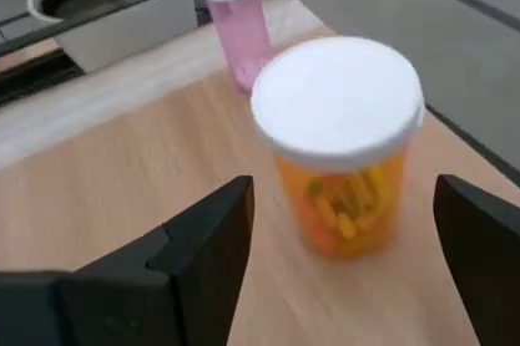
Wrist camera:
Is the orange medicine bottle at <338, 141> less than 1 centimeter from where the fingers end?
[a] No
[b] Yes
a
